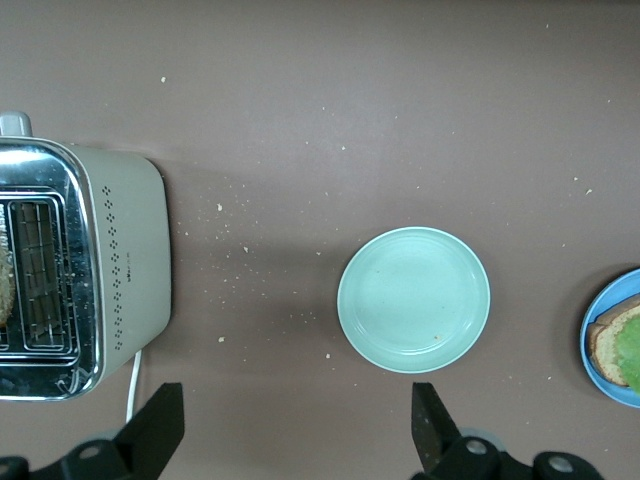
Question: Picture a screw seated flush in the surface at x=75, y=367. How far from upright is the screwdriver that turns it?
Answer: 12°

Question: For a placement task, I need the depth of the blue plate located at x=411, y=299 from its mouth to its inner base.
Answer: 13mm

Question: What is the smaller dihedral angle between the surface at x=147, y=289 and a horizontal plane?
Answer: 89°

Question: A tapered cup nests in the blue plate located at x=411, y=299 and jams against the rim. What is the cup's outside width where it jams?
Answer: 185mm

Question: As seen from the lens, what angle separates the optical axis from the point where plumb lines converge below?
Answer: 8°

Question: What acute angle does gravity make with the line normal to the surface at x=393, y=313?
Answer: 2°

